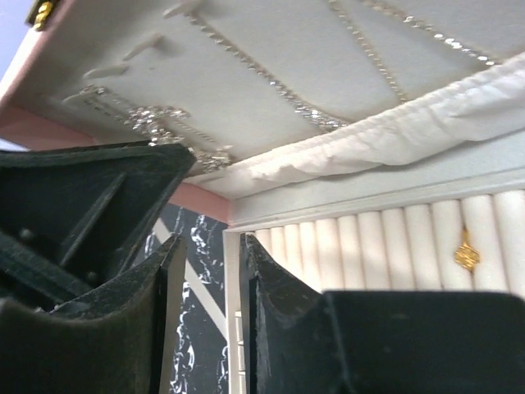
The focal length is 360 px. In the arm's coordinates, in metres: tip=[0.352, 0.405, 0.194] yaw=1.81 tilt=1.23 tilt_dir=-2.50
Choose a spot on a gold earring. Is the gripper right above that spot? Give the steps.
Gold earring: at (467, 260)
Spot straight below the gripper: (341, 247)
Offset right in the picture ≈ 0.068 m
Offset up in the picture ≈ -0.009 m
Picture right, in the arm's axes = (cos(yaw), sin(yaw)) = (cos(1.81), sin(1.81)) = (-0.237, 0.972)
Picture up, in the arm's axes = (-sin(yaw), cos(yaw)) = (-0.972, -0.237)
Move = offset right × picture right + offset up × picture up = 0.068 × (-0.237, 0.972) + (-0.009) × (-0.972, -0.237) = (-0.007, 0.068) m
Target = tip + move = (0.352, 0.405) + (-0.007, 0.068) = (0.345, 0.473) m
Length of the move = √((-0.007)² + 0.068²) = 0.068 m
Lined up (within 0.02 m)? 0.068 ≥ 0.02, so no
